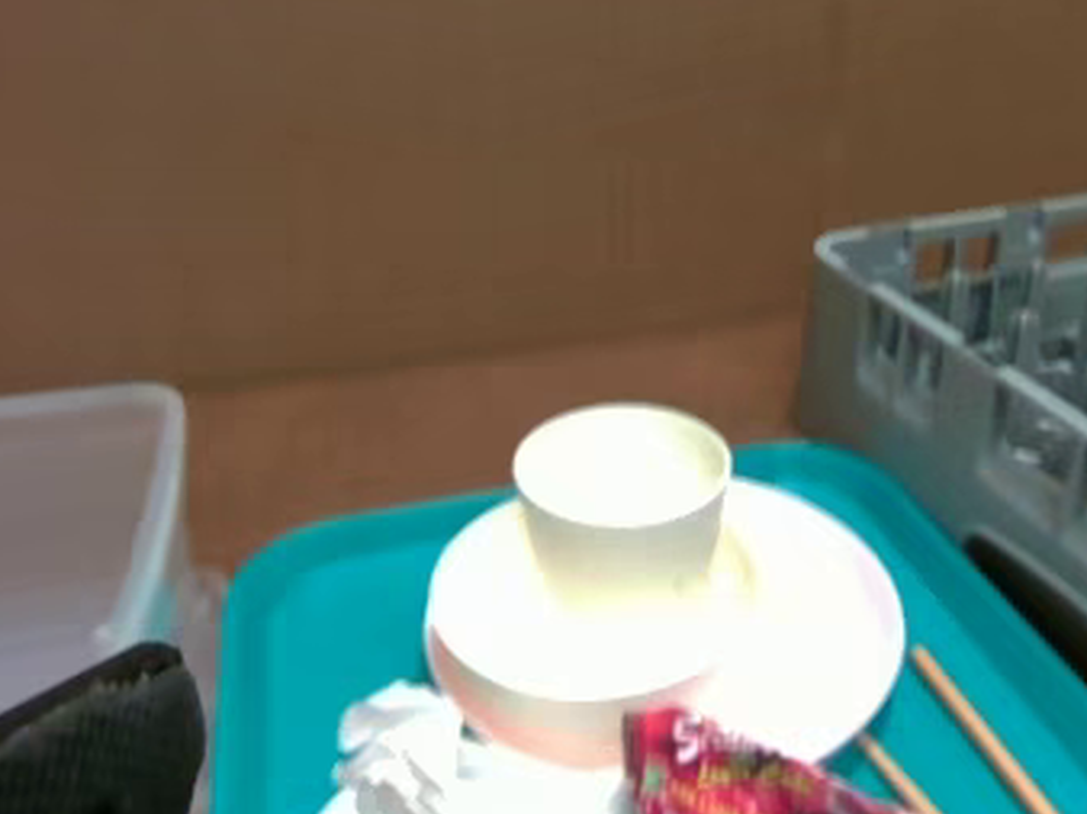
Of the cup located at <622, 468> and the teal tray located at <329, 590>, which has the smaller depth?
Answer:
The cup
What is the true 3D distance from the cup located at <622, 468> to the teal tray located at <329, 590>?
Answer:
6.3 inches
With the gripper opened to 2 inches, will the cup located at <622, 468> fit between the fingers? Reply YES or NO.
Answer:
NO
